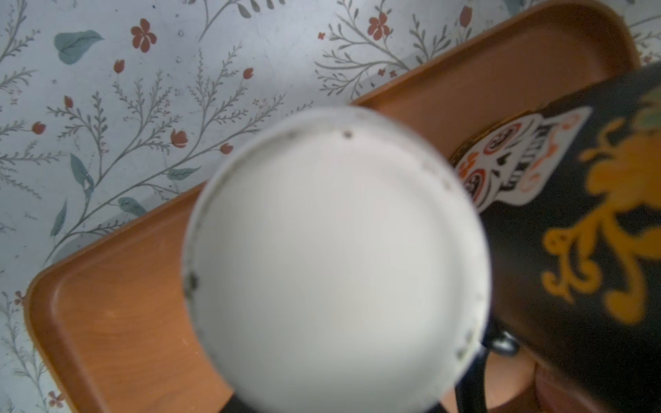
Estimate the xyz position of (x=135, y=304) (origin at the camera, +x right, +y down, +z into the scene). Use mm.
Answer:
(-133, 62, 157)

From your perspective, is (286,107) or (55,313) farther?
(55,313)

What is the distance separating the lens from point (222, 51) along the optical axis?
140 mm

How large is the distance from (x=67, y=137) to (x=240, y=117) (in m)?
0.118

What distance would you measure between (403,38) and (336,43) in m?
0.038

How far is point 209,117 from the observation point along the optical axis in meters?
0.144

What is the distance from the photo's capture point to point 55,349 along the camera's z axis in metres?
0.158

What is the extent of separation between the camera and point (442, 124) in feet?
0.431

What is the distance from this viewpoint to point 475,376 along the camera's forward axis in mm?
123

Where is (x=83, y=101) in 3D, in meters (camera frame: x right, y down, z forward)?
(-0.159, -0.064, 0.149)

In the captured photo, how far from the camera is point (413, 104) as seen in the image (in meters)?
0.131

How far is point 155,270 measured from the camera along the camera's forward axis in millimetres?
154

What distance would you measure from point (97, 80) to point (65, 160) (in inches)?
2.16

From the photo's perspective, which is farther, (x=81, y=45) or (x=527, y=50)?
(x=81, y=45)

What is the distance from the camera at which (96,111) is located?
149mm

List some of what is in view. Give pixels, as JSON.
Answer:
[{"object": "small white ceramic mug", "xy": [336, 261]}]

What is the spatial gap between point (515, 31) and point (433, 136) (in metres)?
0.061
